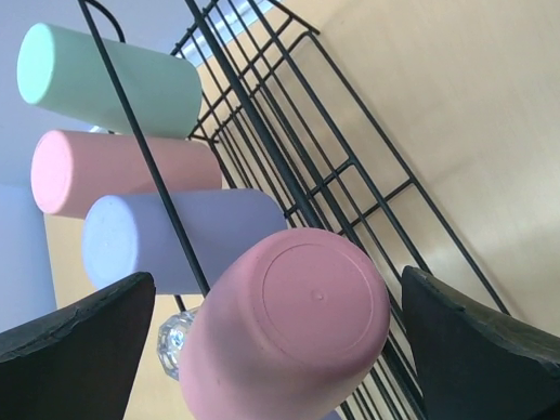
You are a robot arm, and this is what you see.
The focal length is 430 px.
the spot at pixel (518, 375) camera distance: 2.7 inches
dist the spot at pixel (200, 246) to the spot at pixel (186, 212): 1.0 inches
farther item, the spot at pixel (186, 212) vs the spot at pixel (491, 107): The spot at pixel (491, 107)
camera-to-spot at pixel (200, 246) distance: 10.7 inches
